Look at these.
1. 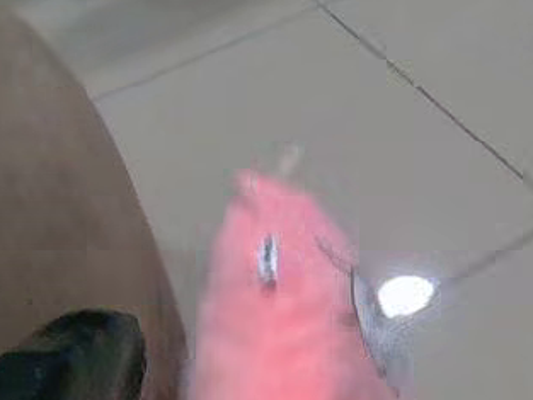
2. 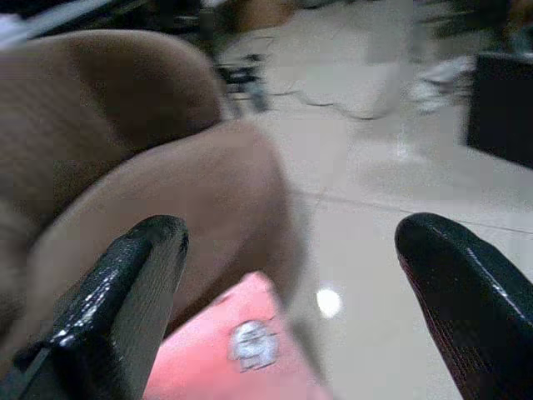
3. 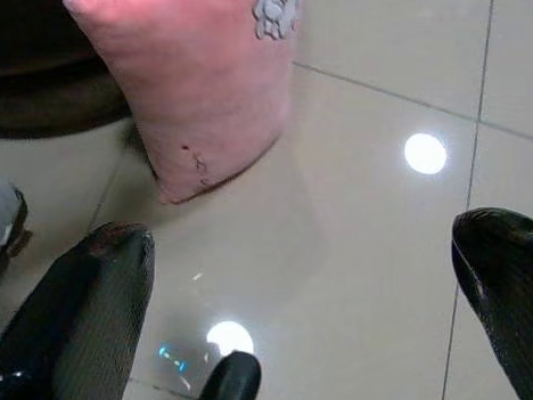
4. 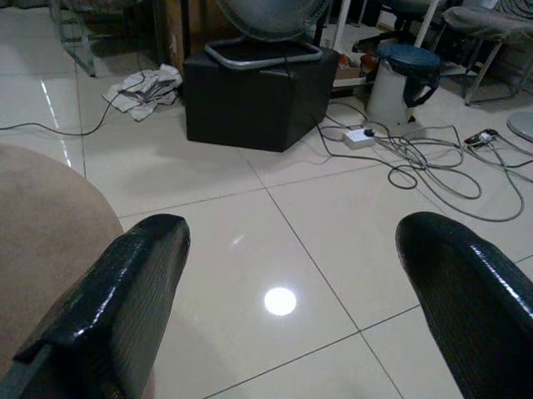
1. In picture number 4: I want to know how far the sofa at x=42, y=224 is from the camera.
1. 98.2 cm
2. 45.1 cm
2. 45.1 cm
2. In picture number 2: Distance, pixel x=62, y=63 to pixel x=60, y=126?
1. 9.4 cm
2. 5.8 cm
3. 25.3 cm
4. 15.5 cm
4. 15.5 cm
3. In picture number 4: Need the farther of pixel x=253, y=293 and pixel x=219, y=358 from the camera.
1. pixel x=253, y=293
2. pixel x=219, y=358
1. pixel x=253, y=293
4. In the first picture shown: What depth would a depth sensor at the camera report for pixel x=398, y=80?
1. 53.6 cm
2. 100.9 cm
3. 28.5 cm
2. 100.9 cm
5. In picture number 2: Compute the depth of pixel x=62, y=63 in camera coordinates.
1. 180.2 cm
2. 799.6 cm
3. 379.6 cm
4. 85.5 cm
4. 85.5 cm
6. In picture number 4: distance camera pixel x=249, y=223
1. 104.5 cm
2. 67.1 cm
1. 104.5 cm
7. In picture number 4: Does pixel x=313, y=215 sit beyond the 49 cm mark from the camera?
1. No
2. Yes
2. Yes
